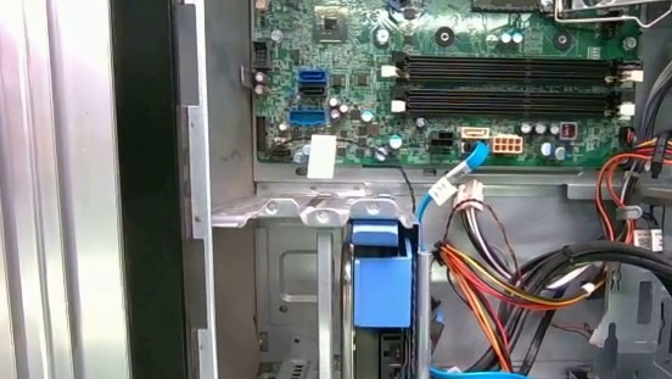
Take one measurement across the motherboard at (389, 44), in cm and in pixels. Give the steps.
True size: about 24.0 cm
Endpoints: (253, 44), (637, 44)
Size in the image = 637 - 253 = 384 px
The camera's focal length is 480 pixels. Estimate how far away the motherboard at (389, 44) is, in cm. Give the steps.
Distance = focal length * true size / size in the image = 480 * 24.0 / 384 = 30.0 cm
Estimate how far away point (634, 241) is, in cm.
29.3
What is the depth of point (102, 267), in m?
0.334
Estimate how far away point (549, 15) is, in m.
0.299
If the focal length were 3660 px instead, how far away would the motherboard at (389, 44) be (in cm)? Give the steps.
Distance = focal length * true size / size in the image = 3660 * 24.0 / 384 = 228.8 cm
